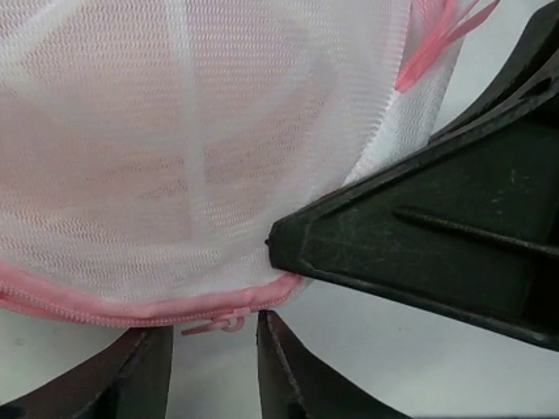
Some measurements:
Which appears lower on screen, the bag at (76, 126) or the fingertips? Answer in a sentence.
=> The fingertips are lower in the camera image.
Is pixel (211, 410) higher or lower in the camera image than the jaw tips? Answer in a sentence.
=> In the camera image, pixel (211, 410) appears lower than the jaw tips.
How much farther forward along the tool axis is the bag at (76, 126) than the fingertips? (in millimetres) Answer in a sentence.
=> Only counting the approach direction, the bag at (76, 126) is forward of the fingertip plane by 8 millimetres.
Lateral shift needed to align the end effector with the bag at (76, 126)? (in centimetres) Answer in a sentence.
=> The off-center distance of the bag at (76, 126) from the gripper centerline is 2.7 centimetres to the left.
